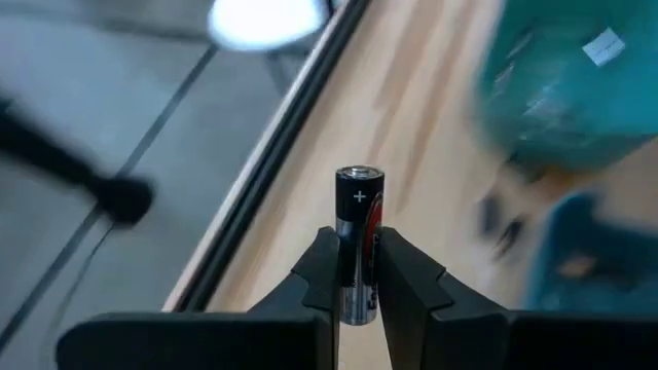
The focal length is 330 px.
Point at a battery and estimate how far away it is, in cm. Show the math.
Position in the image: (360, 179)
Edges: (351, 324), (360, 166)
Apparent size = sqrt((360 - 351)^2 + (324 - 166)^2) = 158 px
Real size: about 4.8 cm
Depth = focal length * real size / apparent size = 330 * 4.8 / 158 = 10.0 cm
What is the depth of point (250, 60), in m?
1.847
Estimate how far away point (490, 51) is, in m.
0.340
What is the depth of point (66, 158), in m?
1.213
